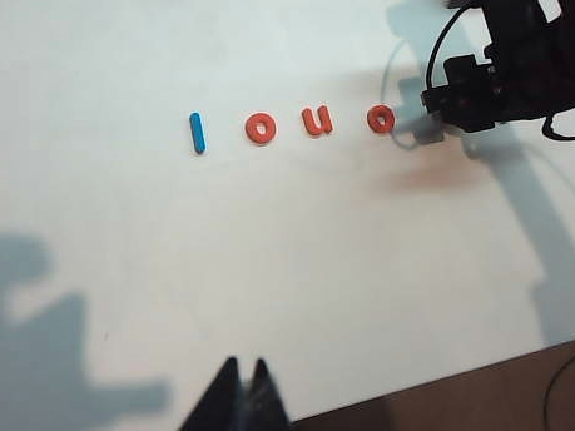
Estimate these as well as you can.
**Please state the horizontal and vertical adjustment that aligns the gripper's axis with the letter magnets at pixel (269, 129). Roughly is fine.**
The gripper should go 2 centimetres left and 13 centimetres down.

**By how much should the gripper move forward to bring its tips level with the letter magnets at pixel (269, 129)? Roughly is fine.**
Around 35 centimetres to go.

